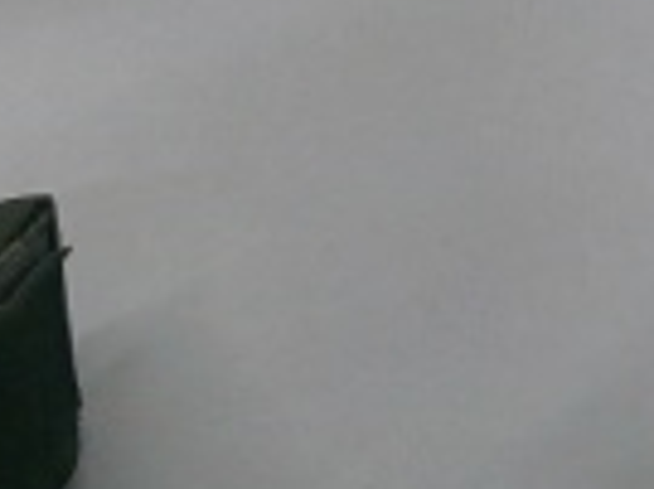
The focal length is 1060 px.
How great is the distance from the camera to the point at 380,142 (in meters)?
0.121

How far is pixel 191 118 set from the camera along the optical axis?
0.125m

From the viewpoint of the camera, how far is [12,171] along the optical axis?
12.4 centimetres

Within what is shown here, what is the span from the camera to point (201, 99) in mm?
126

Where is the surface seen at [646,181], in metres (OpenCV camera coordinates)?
(0.036, -0.007, 0.116)

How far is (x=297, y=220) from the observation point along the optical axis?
0.118m

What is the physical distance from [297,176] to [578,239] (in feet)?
0.106

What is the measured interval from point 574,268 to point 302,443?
3.4cm

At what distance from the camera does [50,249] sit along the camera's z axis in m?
0.093

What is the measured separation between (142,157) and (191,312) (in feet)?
0.068

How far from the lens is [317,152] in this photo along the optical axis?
121 millimetres

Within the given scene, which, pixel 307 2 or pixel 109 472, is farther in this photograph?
pixel 307 2

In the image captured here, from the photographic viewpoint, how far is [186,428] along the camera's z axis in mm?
108

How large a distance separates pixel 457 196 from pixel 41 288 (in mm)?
48

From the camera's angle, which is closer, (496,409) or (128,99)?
(496,409)

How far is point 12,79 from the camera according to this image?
130 mm

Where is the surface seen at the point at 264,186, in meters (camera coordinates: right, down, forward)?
(-0.007, -0.006, 0.120)

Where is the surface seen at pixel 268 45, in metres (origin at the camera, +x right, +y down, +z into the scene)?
(-0.007, -0.024, 0.129)

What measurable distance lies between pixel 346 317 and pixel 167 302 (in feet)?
0.064

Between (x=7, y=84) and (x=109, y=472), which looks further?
(x=7, y=84)

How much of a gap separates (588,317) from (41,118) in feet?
0.220
